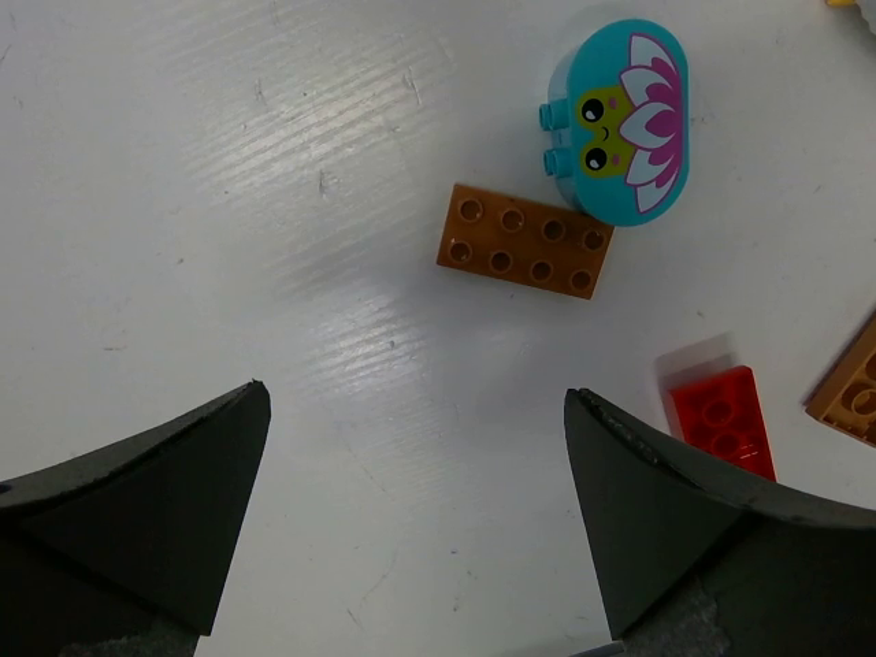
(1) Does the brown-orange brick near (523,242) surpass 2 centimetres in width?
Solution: Yes
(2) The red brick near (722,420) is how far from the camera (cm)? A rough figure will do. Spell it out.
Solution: Twenty-two centimetres
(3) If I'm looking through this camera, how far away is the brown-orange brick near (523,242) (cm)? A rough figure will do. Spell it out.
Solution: Twenty-one centimetres
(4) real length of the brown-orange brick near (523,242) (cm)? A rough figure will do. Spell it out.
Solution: Six centimetres
